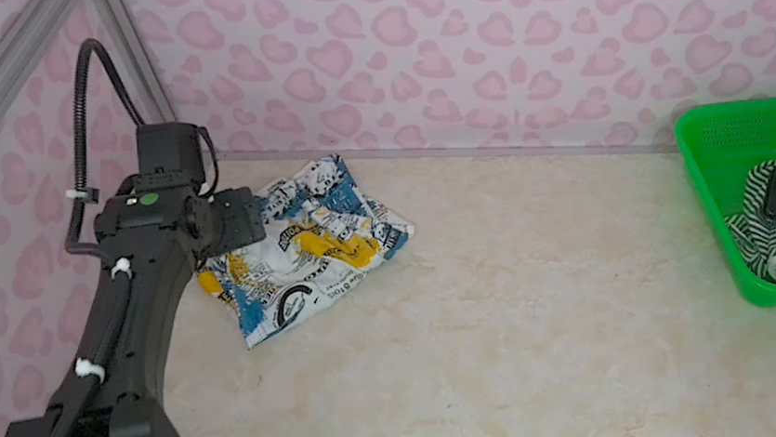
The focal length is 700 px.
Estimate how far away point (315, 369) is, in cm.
98.5
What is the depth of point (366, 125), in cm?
122.9
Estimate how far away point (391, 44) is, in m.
1.101
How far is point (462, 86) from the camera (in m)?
1.162
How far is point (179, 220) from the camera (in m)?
0.589
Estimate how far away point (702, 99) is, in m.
1.172
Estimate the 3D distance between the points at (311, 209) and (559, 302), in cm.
40.4
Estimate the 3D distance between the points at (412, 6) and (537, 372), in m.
0.569
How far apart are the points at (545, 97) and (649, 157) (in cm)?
21.9
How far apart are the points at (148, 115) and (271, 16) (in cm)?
28.8
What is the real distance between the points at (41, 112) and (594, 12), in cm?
77.7
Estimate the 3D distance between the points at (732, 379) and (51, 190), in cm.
94.8
